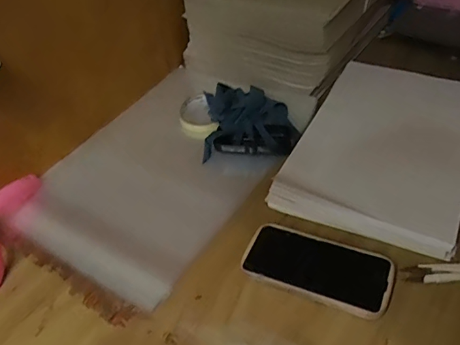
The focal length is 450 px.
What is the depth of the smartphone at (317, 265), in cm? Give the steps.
Edges: (247, 245), (392, 293)
Actual size parallel to the image plane ≈ 16.9 cm
Size in pixels = √((392 - 247)² + (293 - 245)²) = 153 px
Depth = focal length × actual size / size in pixels = 450 × 16.9 / 153 = 49.7 cm
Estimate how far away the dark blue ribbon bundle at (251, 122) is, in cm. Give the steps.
Edges: (205, 138), (299, 138)
Actual size parallel to the image plane ≈ 14.2 cm
Size in pixels = 299 - 205 = 94 px
Depth = focal length × actual size / size in pixels = 450 × 14.2 / 94 = 68.0 cm
